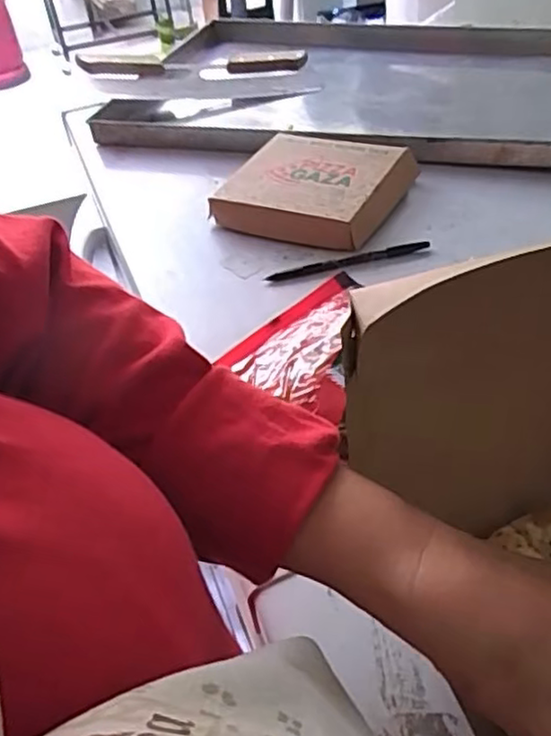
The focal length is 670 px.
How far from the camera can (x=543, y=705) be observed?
0.743ft

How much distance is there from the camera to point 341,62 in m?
1.059

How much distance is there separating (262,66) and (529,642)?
939mm

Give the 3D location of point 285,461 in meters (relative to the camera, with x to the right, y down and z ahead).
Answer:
(0.005, 0.037, 0.268)

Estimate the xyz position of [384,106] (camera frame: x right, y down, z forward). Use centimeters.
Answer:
(15.1, -35.9, 90.7)

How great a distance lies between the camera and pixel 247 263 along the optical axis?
2.064 feet

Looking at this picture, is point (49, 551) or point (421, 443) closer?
point (49, 551)

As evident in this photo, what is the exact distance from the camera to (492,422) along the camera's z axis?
42.1cm

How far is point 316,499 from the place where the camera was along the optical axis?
260mm

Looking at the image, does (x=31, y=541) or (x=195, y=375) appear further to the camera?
(x=195, y=375)

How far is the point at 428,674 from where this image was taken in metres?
0.337

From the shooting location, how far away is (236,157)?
805mm

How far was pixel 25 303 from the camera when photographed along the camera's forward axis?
0.871ft

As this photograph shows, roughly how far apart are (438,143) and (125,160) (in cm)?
40.0

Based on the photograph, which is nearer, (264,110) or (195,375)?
(195,375)

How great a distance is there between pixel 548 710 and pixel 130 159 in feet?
2.611

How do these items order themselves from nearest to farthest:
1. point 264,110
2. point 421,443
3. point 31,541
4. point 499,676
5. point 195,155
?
point 31,541 → point 499,676 → point 421,443 → point 195,155 → point 264,110

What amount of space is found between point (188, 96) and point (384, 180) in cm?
40.3

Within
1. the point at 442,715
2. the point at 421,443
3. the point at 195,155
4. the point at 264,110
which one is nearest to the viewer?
the point at 442,715

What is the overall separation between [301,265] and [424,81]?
59.1cm

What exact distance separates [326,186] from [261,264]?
107 millimetres

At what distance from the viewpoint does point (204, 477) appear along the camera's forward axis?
0.267 meters

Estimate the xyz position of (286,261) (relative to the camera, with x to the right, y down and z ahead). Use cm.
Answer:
(1.2, -10.0, 62.1)
